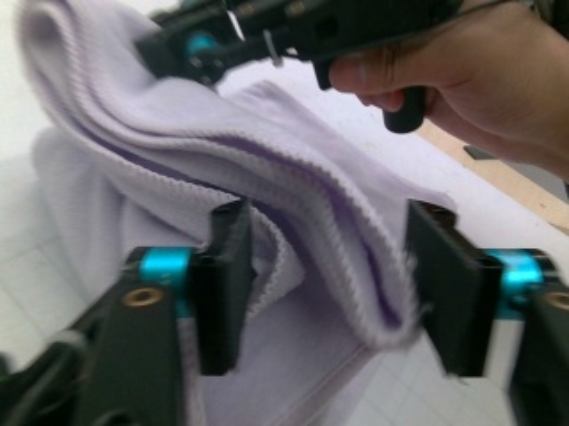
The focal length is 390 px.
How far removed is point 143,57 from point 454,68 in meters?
0.13

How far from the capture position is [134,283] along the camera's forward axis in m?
0.07

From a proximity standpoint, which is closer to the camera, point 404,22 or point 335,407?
point 404,22

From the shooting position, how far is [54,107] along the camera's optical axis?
11.9cm

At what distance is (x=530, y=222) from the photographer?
32.5 centimetres

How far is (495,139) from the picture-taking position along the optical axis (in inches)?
7.77

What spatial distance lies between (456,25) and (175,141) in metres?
0.12

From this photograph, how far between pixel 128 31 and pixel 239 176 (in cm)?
8.5

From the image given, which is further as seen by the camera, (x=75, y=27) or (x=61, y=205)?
(x=61, y=205)

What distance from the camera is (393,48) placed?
6.21 inches

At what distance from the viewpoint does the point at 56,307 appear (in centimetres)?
15.8

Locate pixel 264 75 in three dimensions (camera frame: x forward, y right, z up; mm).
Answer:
(364, -19, 131)

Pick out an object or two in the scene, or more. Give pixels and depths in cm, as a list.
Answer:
- towel (184, 160): 11.7 cm

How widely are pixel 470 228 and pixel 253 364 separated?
216 mm

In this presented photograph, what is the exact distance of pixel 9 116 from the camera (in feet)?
0.74

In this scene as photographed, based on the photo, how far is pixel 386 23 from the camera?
13.8 cm

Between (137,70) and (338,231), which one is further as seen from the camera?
(137,70)

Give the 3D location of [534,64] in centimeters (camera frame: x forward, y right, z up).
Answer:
(15.4, 10.2, 6.1)
